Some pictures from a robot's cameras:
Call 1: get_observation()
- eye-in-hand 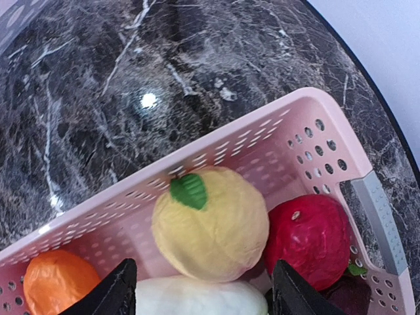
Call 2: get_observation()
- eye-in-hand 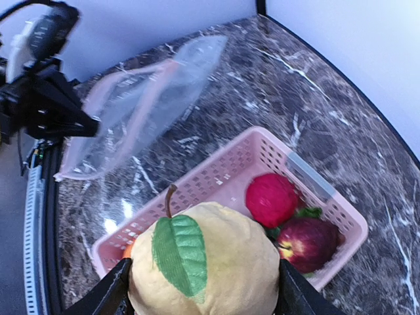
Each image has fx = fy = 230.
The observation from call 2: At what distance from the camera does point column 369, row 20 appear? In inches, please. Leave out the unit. 11.8
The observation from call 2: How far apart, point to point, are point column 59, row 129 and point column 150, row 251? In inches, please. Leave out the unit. 7.7
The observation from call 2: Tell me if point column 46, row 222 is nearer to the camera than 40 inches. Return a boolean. true
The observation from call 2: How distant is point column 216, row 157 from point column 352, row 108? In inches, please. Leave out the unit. 12.4
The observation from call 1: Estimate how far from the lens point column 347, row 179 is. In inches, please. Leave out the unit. 4.9
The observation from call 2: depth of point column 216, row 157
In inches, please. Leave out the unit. 11.7
